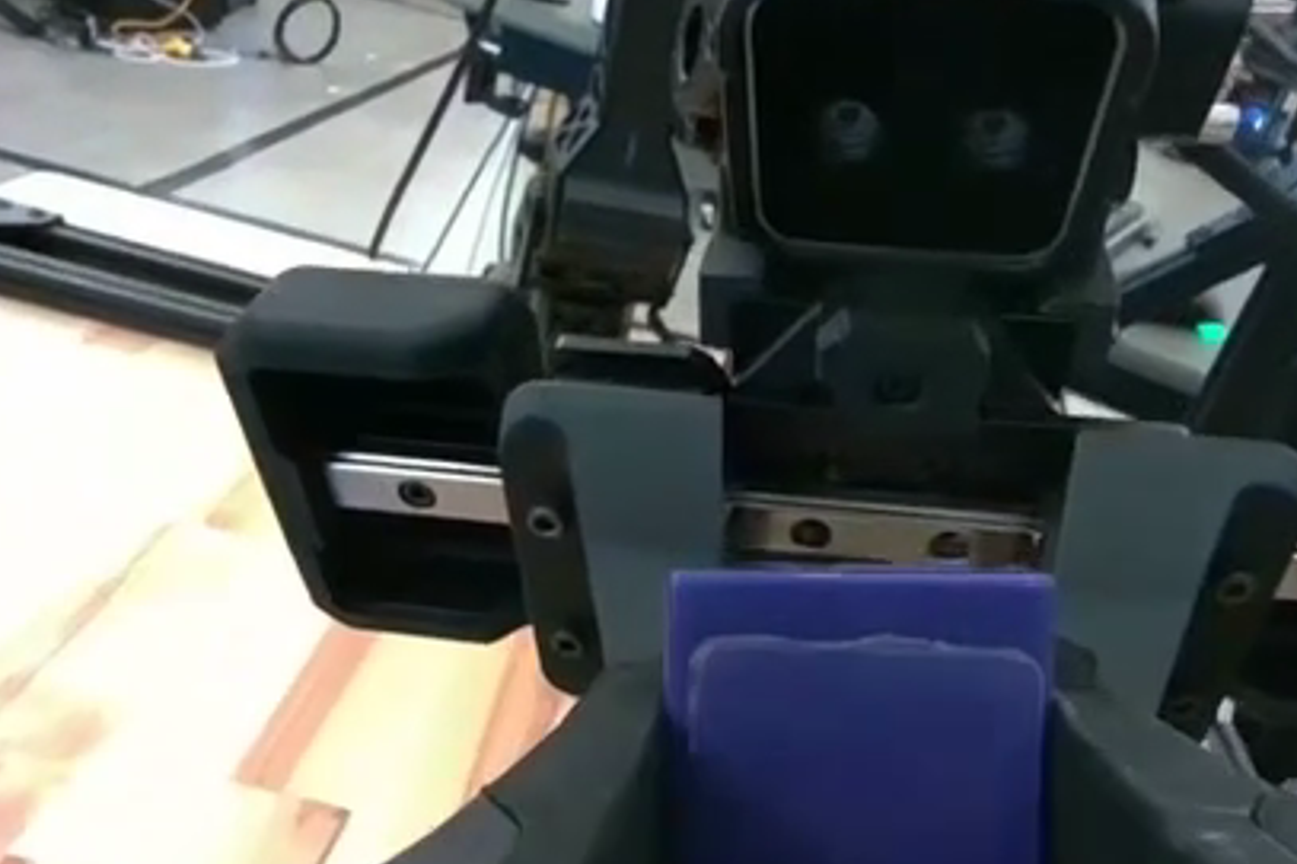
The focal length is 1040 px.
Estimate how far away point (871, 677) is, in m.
0.086
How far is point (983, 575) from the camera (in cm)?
9.1
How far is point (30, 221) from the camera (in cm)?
59.5
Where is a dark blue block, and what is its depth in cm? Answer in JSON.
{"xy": [855, 776], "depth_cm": 8.5}
